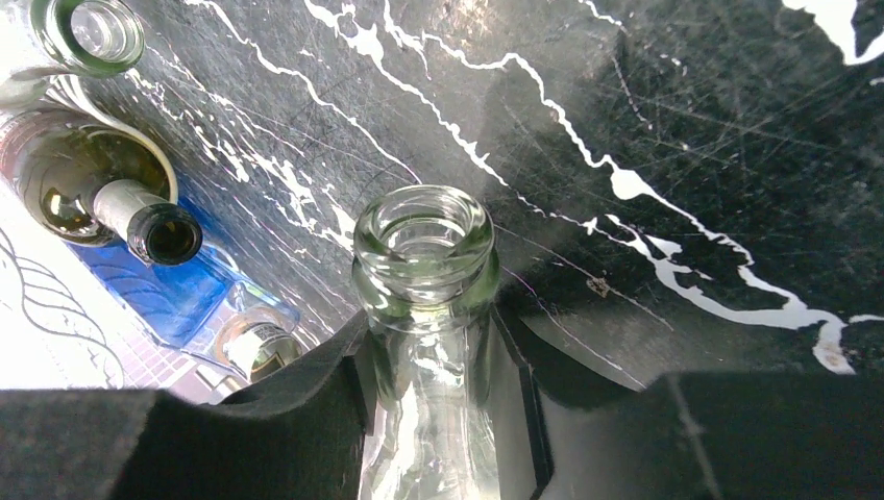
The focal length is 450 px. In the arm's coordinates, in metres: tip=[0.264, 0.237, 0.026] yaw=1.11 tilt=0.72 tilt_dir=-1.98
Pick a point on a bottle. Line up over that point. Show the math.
Bottle: at (87, 179)
Going straight down, the gripper lands at: (462, 286)
Gap right in the image ≈ -0.217 m
Gap up in the image ≈ -0.041 m, ignoring height (the point only appears above the landing spot because of the viewpoint)
Image right, in the arm's axes = (cos(yaw), sin(yaw)) = (cos(1.11), sin(1.11)) = (0.445, 0.896)
Image up, in the arm's axes = (-sin(yaw), cos(yaw)) = (-0.896, 0.445)
Move = gap right × image right + gap up × image up = -0.217 × (0.445, 0.896) + (-0.041) × (-0.896, 0.445) = (-0.060, -0.213) m
New position = tip + move = (0.264, 0.237) + (-0.060, -0.213) = (0.204, 0.024) m
Distance to move = √((-0.060)² + (-0.213)²) = 0.221 m
Lined up to begin with (within 0.02 m)? 0.221 ≥ 0.02, so no
